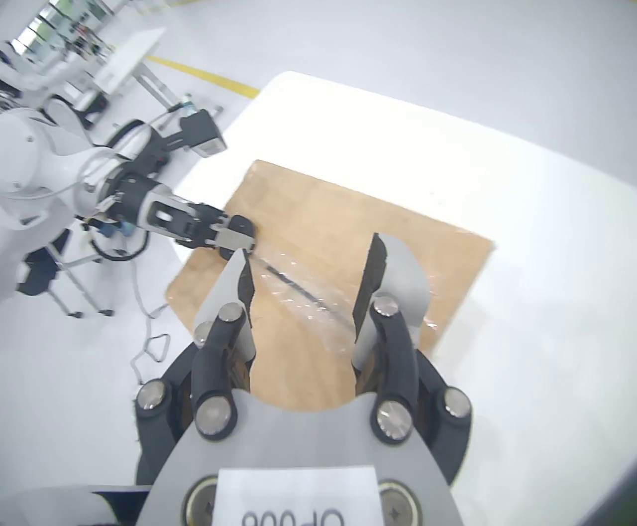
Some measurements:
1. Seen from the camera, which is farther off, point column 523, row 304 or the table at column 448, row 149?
table at column 448, row 149
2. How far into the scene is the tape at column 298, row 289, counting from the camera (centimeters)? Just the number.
23.0
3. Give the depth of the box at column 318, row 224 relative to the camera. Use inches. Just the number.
9.9
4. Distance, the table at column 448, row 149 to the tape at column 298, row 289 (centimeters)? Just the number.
36.7
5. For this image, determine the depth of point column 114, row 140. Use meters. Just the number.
1.761
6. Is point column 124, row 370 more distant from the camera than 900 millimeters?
yes
